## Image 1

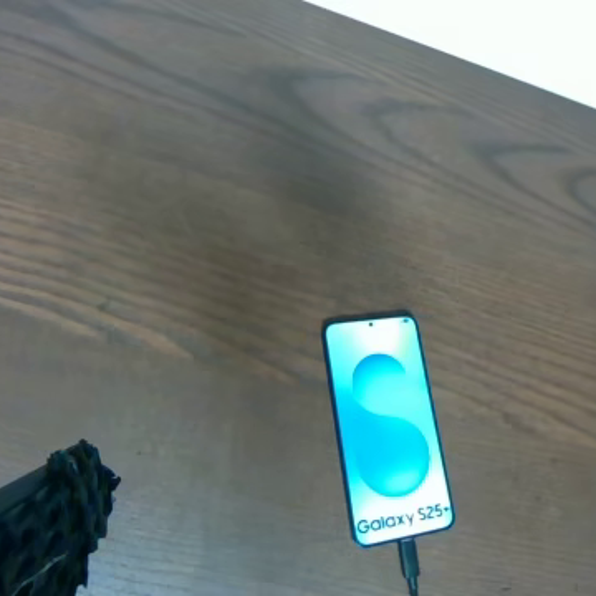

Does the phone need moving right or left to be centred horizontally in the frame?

Left

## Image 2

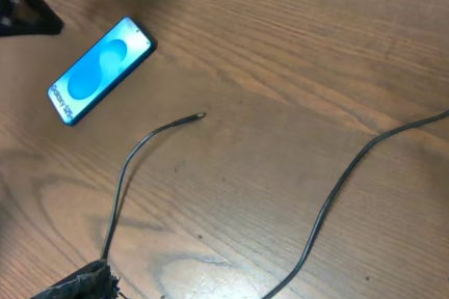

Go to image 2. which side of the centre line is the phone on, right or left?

Left

